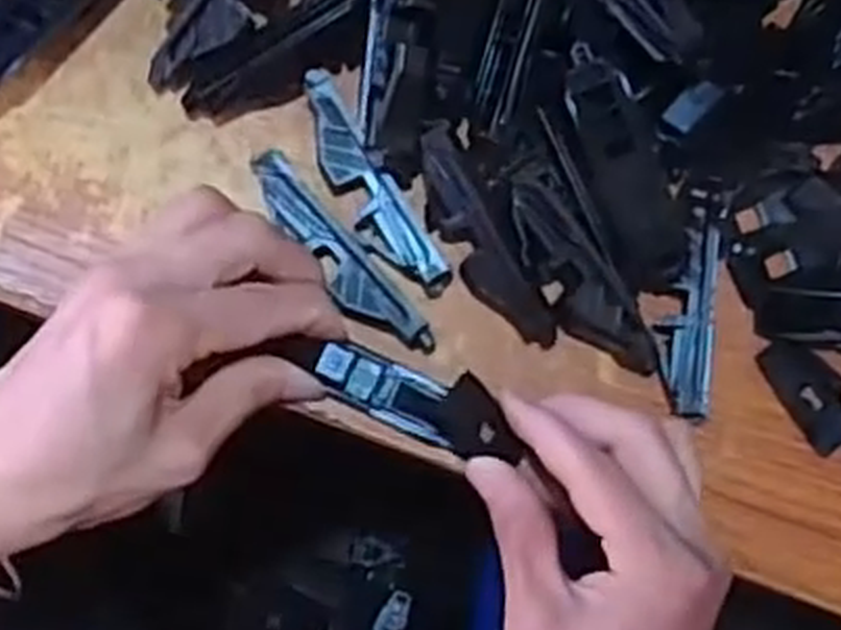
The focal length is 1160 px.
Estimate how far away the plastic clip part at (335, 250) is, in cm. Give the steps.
Opposite edges: (258, 155), (427, 354)
Physical size: about 8.6 cm
Apparent size = sqrt((427 - 258)^2 + (354 - 155)^2) = 261 px
Depth = focal length * physical size / apparent size = 1160 * 8.6 / 261 = 38.2 cm
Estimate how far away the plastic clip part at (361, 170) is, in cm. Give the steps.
Opposite edges: (304, 77), (439, 294)
Physical size: about 8.5 cm
Apparent size = sqrt((439 - 304)^2 + (294 - 77)^2) = 256 px
Depth = focal length * physical size / apparent size = 1160 * 8.5 / 256 = 38.5 cm
